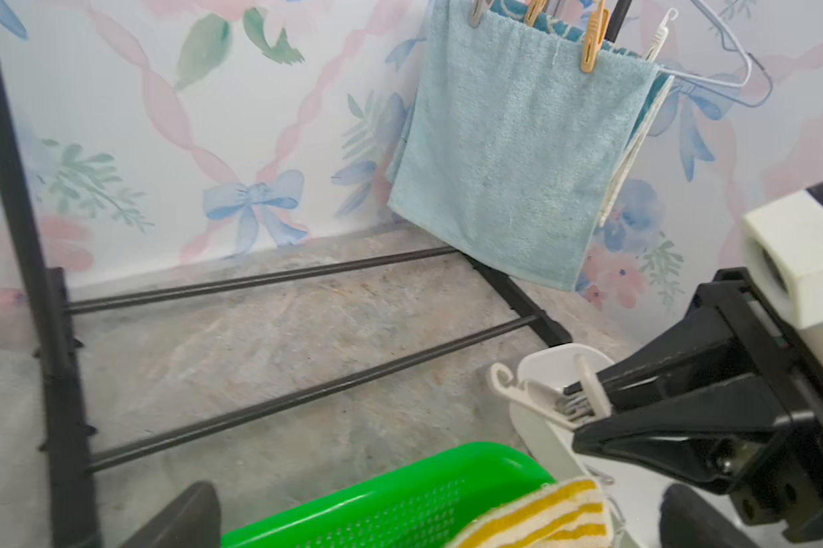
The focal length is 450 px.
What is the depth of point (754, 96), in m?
0.65
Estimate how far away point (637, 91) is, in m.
0.48
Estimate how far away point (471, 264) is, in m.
0.80
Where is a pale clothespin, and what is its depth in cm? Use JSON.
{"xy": [598, 24], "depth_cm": 47.1}
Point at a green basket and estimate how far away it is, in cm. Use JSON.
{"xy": [371, 532], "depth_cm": 33.2}
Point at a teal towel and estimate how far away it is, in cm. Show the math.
Location: (526, 130)
Edges: (473, 257), (555, 34)
Apparent span = sqrt((555 - 473)**2 + (257 - 34)**2) = 238 px
Physical span ~ 29.1 cm
Distance from the camera = focal length * physical span / apparent span = 450 * 29.1 / 238 = 55.0 cm
